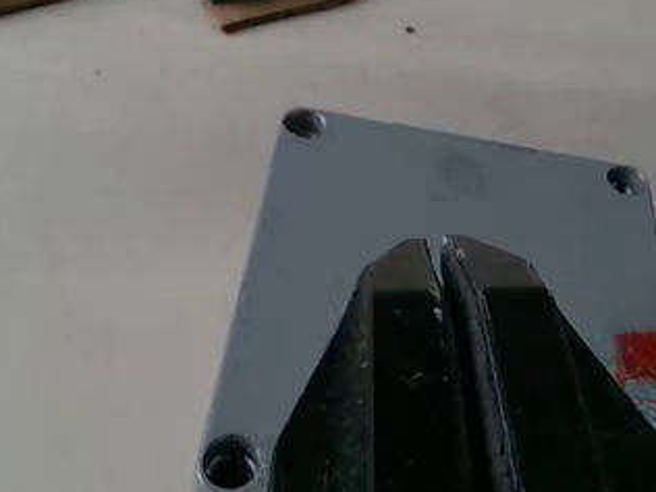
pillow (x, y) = not in frame
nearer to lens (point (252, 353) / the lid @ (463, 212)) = point (252, 353)
